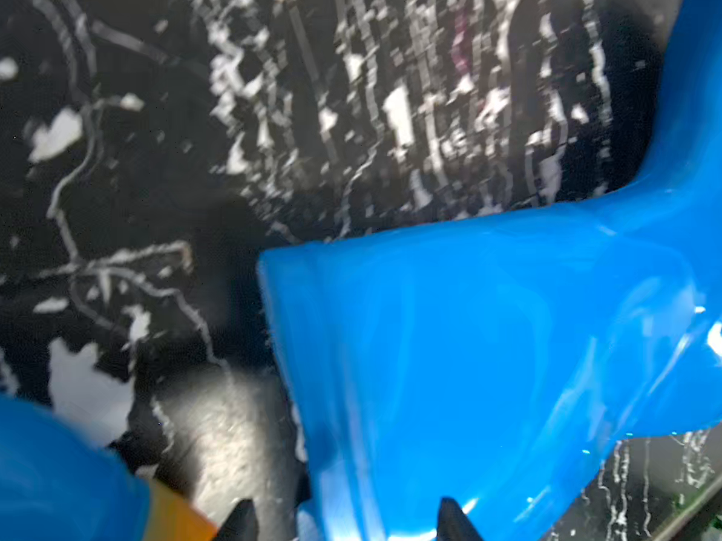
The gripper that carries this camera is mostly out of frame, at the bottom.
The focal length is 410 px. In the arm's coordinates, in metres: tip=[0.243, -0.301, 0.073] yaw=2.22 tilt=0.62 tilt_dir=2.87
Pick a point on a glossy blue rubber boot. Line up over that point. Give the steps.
Glossy blue rubber boot: pixel (480, 346)
Where the gripper would land: (310, 475)
Error right in the picture ~ 0.063 m
Error up in the picture ~ 0.028 m
Picture right, in the arm's axes = (cos(yaw), sin(yaw)) = (cos(2.22), sin(2.22)) = (-0.605, 0.797)
Picture up, in the arm's axes = (-sin(yaw), cos(yaw)) = (-0.797, -0.605)
Move = error right * picture right + error up * picture up = 0.063 * (-0.605, 0.797) + 0.028 * (-0.797, -0.605) = (-0.060, 0.033) m
Target = tip + move = (0.243, -0.301) + (-0.060, 0.033) = (0.183, -0.268) m
Distance to move = sqrt((-0.060)**2 + 0.033**2) = 0.068 m
Lined up already (within 0.02 m)? 0.068 >= 0.02, so no
